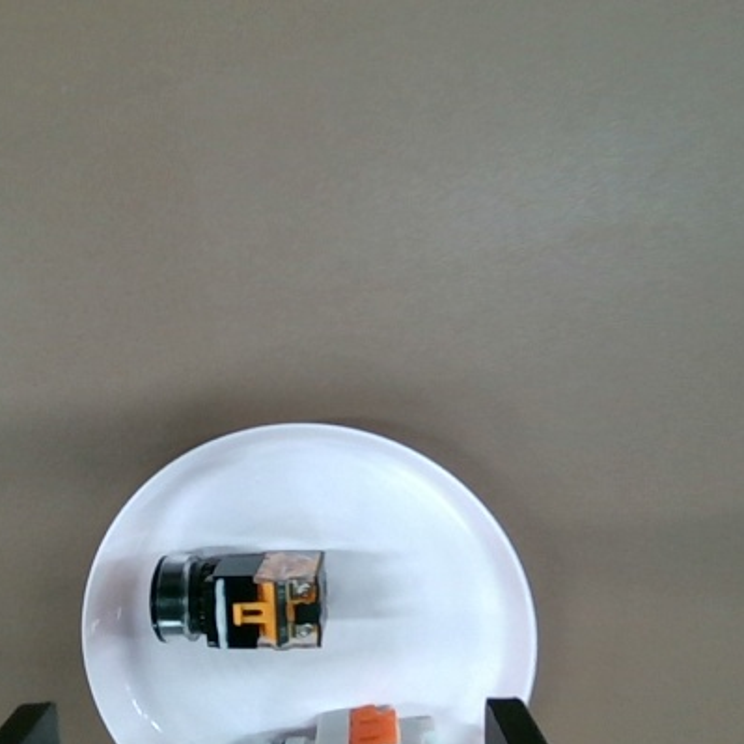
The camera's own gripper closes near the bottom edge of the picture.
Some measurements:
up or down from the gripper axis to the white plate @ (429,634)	Down
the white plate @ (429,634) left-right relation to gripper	Right
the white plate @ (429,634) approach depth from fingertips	13 centimeters
